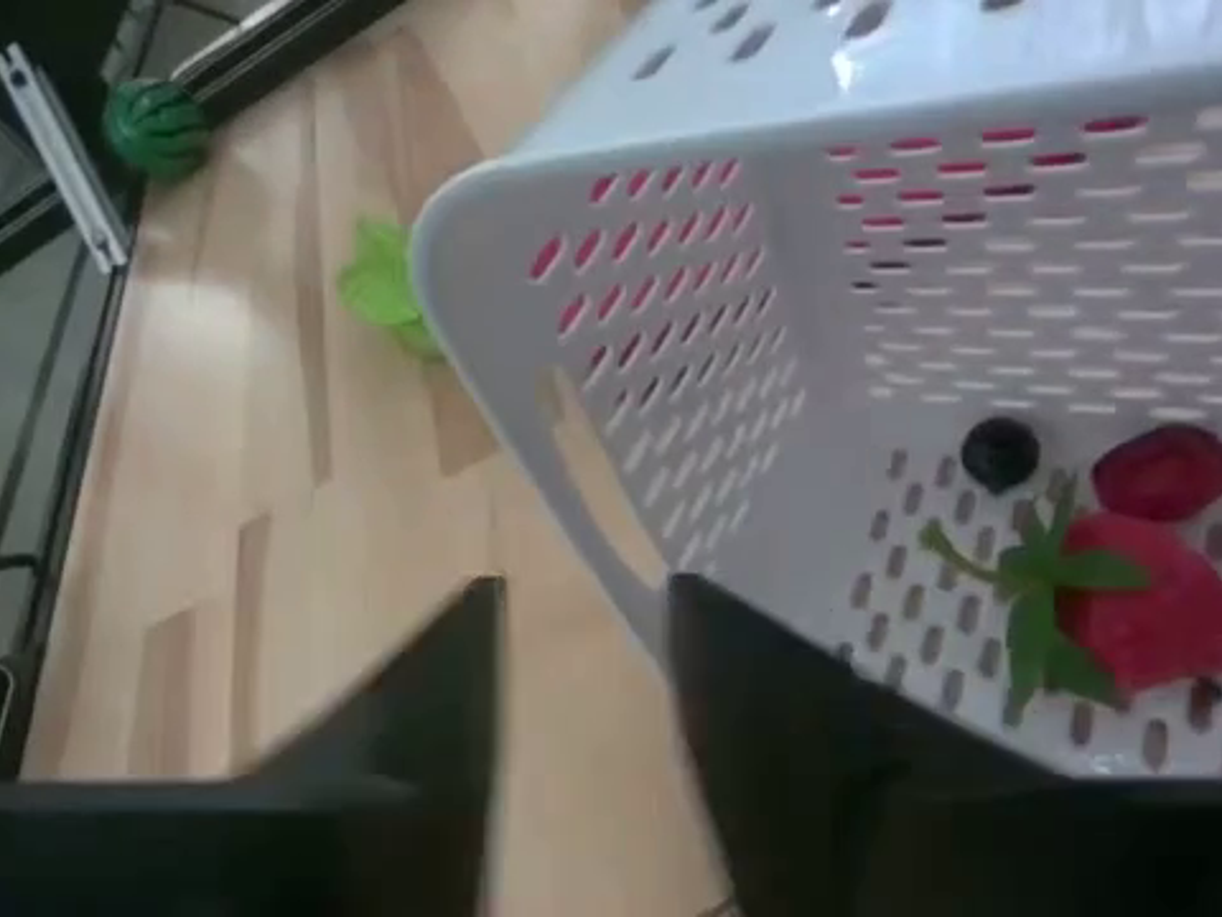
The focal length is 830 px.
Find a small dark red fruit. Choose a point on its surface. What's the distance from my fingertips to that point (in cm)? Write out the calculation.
Where the fingertips would meet: pixel (586, 605), depth ≈ 10.9 cm
Small dark red fruit: pixel (1162, 475), depth ≈ 16.3 cm
Ahead = object depth - fingertip depth = 16.3 - 10.9 = 5.4 cm
Right of the fingertips ≈ 12.0 cm
Down from the fingertips ≈ -1.6 cm
Straight-line distance = √(ahead² + right² + down²) = √(5.4² + 12.0² + (-1.6)²) = 13.3 cm
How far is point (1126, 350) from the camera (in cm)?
16.8
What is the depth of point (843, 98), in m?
0.064
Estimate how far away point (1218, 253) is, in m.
0.146
